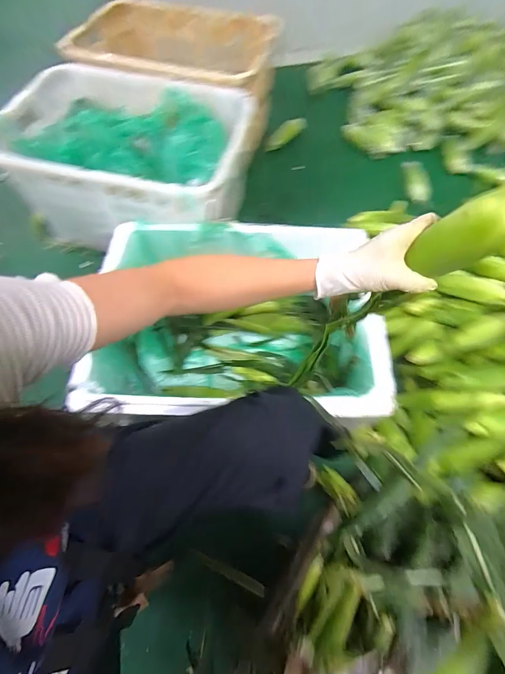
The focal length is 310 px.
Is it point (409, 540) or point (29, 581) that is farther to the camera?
point (409, 540)

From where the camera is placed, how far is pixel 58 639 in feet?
1.103

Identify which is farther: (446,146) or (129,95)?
(446,146)

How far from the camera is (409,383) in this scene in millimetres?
838

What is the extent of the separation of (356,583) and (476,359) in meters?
0.633

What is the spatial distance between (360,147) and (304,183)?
0.328 meters

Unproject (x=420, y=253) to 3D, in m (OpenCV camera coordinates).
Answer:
(0.189, -0.094, 0.349)

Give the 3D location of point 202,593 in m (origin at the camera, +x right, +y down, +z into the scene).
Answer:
(-0.114, 0.589, 0.711)

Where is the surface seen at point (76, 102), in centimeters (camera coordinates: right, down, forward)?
(-54.3, -72.2, 95.5)

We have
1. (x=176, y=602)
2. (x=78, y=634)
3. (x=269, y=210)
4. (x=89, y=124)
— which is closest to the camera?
(x=78, y=634)

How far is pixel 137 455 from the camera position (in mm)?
416

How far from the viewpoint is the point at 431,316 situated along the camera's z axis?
0.874 m

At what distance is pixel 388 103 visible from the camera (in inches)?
54.11

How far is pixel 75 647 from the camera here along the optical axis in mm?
344

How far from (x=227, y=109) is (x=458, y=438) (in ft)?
3.620

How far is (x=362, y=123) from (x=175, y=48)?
2.709ft

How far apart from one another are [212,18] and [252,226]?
96.2 centimetres

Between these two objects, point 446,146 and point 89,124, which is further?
point 446,146

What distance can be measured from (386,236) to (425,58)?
1.578 m

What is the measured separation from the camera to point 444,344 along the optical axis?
0.803 meters

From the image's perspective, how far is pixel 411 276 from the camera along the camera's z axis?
364mm

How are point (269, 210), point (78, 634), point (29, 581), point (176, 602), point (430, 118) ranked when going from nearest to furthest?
point (29, 581) → point (78, 634) → point (176, 602) → point (269, 210) → point (430, 118)

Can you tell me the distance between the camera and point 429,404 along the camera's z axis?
0.791 metres
